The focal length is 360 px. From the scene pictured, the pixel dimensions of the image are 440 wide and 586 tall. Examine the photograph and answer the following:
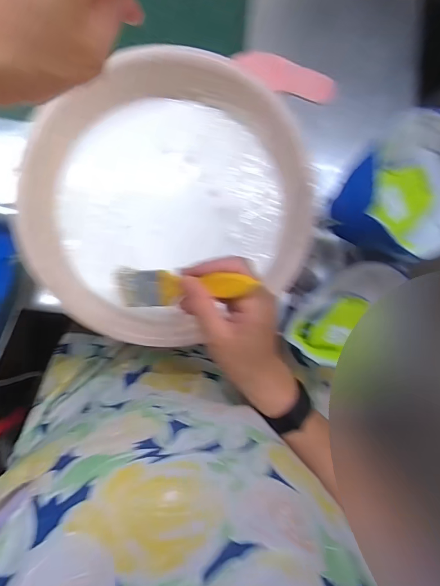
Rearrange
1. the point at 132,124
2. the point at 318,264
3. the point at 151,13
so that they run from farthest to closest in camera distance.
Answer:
the point at 151,13 → the point at 318,264 → the point at 132,124

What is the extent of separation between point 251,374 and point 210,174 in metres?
0.247

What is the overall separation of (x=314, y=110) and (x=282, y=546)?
2.261ft

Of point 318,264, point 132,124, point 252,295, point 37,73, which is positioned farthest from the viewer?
point 318,264

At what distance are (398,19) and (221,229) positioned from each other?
0.450 meters

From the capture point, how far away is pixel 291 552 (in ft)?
0.575

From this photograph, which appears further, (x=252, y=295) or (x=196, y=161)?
(x=196, y=161)

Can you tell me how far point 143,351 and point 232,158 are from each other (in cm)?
27.9

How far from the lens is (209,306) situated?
12.00 inches

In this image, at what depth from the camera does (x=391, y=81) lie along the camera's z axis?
562 millimetres

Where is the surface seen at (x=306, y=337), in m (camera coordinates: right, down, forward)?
(0.109, 0.056, 0.457)

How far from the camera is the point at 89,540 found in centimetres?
18.1

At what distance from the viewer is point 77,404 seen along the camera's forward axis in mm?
436

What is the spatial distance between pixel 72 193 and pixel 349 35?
0.535 metres

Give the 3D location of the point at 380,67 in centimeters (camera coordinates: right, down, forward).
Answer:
(25.5, -36.0, 57.7)

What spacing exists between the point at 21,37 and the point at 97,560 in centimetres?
24.2

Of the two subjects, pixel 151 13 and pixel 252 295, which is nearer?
pixel 252 295

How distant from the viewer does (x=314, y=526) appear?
199 mm

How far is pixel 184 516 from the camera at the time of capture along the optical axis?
19.7cm

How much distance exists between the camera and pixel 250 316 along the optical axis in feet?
0.969

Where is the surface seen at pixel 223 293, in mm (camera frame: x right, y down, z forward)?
(3, 0, 297)

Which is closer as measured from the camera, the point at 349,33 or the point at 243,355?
the point at 243,355

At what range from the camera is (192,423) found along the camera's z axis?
0.974ft
